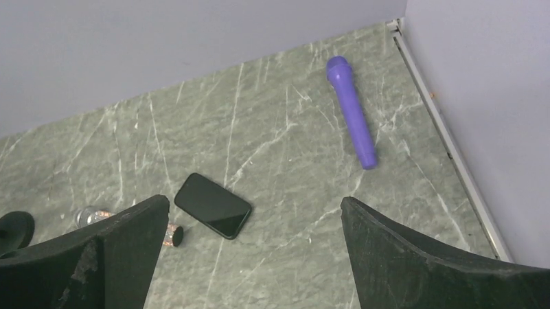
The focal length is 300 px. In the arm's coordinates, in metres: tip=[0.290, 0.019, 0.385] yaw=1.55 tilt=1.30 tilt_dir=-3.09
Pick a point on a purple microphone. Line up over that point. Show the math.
Purple microphone: pixel (352, 120)
Spot straight below the gripper: (320, 266)
Offset right in the image ≈ 0.077 m
Offset up in the image ≈ 0.245 m
Image right, in the arm's axes = (cos(yaw), sin(yaw)) = (cos(1.55), sin(1.55)) = (0.021, 1.000)
Image up, in the arm's axes = (-sin(yaw), cos(yaw)) = (-1.000, 0.021)
Move = offset right × image right + offset up × image up = 0.077 × (0.021, 1.000) + 0.245 × (-1.000, 0.021) = (-0.243, 0.082) m
Goal = tip + move = (0.290, 0.019) + (-0.243, 0.082) = (0.047, 0.101) m
Distance to move = √((-0.243)² + 0.082²) = 0.256 m
Already lined up (within 0.02 m)? 0.256 ≥ 0.02, so no
